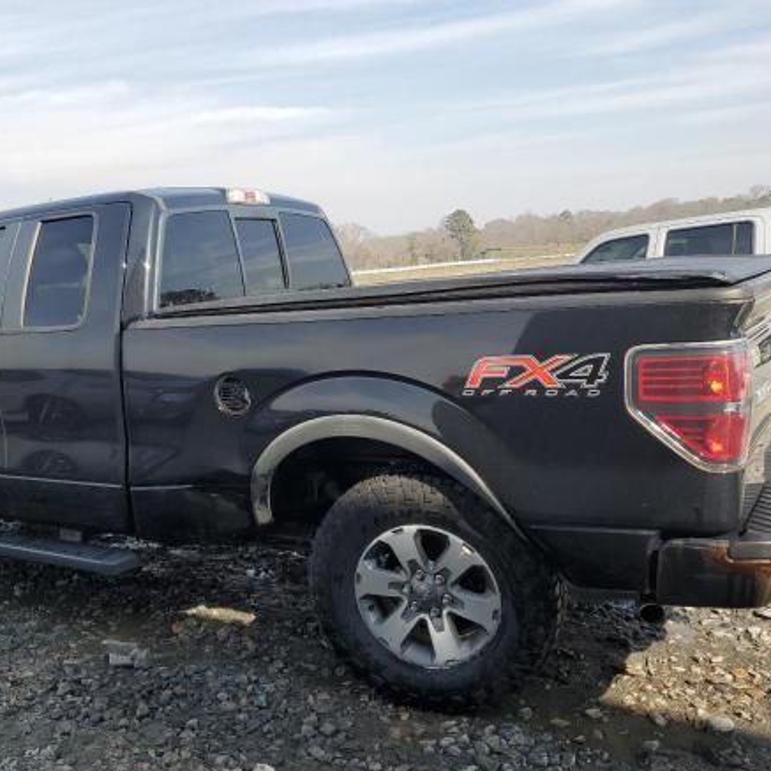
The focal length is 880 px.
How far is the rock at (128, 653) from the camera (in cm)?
385.4
